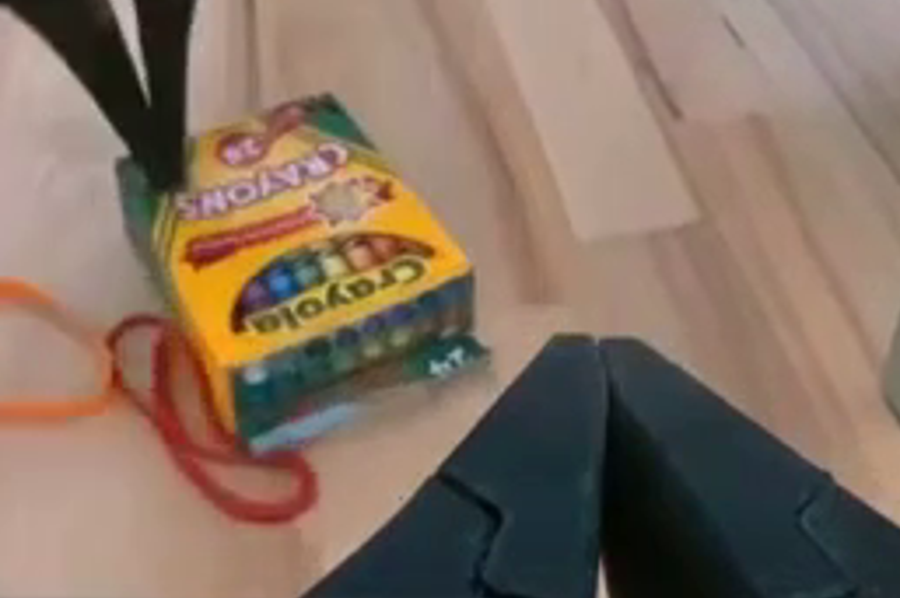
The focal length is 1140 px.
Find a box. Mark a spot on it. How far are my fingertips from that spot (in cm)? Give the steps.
Where the fingertips would meet: pixel (614, 379), depth ≈ 10.9 cm
Box: pixel (309, 264), depth ≈ 30.8 cm
Forward = object depth - fingertip depth = 30.8 - 10.9 = 19.9 cm
Right of the fingertips ≈ -6.3 cm
Down from the fingertips ≈ 0.3 cm
Straight-line distance = √(forward² + right² + down²) = √(19.9² + (-6.3)² + 0.3²) = 20.9 cm
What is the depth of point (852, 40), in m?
0.448
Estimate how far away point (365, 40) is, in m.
0.444
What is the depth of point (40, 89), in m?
0.417
